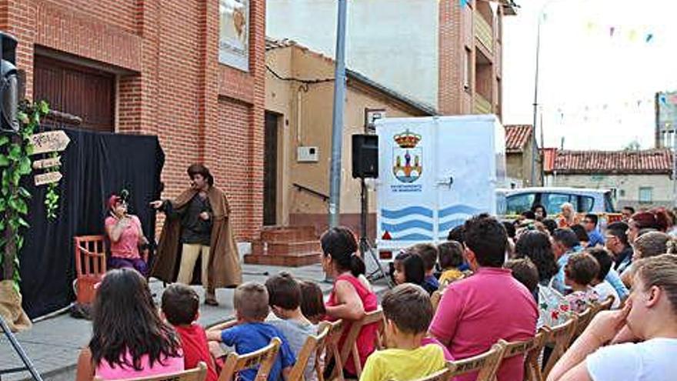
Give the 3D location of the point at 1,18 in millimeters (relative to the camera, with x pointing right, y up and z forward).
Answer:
(-4080, 2080, 10539)

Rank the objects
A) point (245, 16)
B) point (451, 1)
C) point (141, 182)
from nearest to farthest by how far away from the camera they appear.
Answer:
point (141, 182), point (245, 16), point (451, 1)

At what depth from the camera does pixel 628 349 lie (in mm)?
2506

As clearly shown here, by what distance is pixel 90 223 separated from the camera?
10633mm

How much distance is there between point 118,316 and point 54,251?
663 centimetres

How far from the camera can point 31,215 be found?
31.2ft

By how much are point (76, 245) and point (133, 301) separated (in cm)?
666

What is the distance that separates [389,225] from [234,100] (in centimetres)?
409

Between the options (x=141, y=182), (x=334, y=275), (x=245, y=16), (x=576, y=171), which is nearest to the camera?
(x=334, y=275)

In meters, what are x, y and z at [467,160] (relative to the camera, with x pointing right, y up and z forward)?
(2.16, 0.50, 14.54)

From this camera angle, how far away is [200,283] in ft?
37.4

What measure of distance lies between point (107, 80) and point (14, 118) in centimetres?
754

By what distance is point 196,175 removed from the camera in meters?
11.0

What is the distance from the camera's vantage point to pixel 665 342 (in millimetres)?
2506

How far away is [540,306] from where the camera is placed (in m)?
5.79

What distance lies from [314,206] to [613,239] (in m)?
12.9

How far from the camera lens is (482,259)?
461 cm

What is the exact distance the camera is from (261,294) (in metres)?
4.69

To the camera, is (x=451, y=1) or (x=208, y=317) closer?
(x=208, y=317)

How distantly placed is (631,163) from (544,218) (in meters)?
55.0

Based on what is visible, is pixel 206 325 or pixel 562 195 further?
pixel 562 195

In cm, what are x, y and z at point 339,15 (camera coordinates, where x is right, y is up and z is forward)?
(2, 313, 1549)

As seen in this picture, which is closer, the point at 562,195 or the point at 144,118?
the point at 144,118
